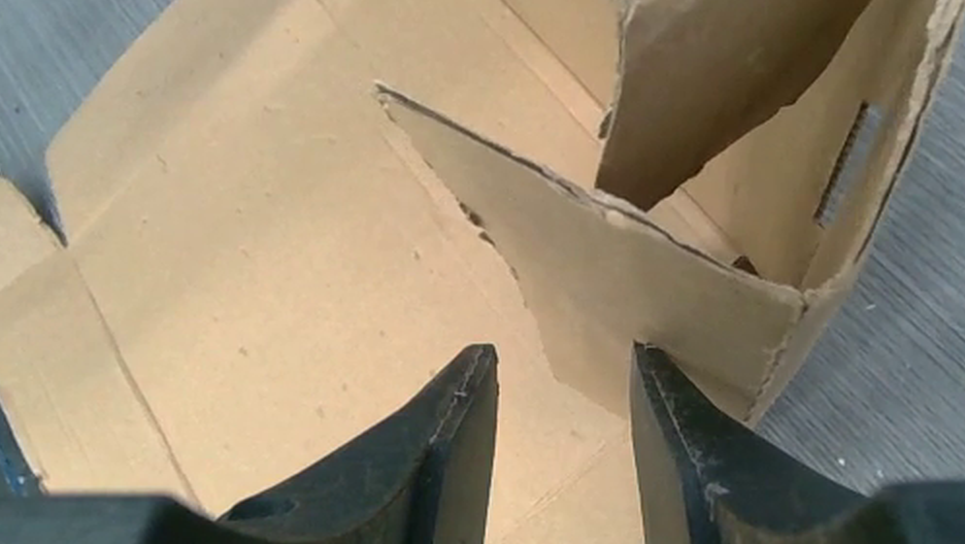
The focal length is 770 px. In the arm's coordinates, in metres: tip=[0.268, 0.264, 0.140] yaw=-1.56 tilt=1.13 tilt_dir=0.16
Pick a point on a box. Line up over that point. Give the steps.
Box: at (593, 86)
Spot straight below the gripper: (671, 395)
Error right in the image ≈ -0.024 m
Error up in the image ≈ 0.115 m
Image right, in the arm's axes = (cos(yaw), sin(yaw)) = (cos(-1.56), sin(-1.56)) = (0.011, -1.000)
Image up, in the arm's axes = (-sin(yaw), cos(yaw)) = (1.000, 0.011)
Move = error right × image right + error up × image up = -0.024 × (0.011, -1.000) + 0.115 × (1.000, 0.011) = (0.115, 0.025) m
Target = tip + move = (0.268, 0.264) + (0.115, 0.025) = (0.383, 0.289) m
Length of the move = √(0.115² + 0.025²) = 0.118 m
Lined up to begin with (within 0.02 m)? 0.118 ≥ 0.02, so no
